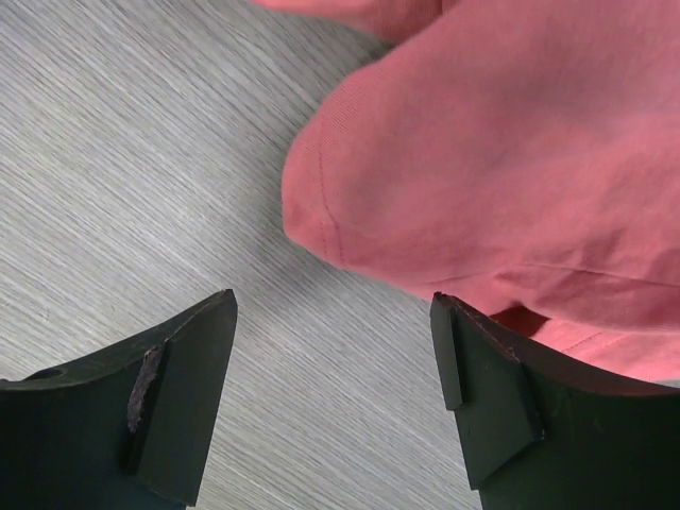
How far left/right must the TCP travel to sit in line with the cloth at (548, 215)? In inches, please. Use signs: + is right. 2.9
fingertips to the cloth at (548, 215), forward component along the tool axis only? In inches, please. 0.8
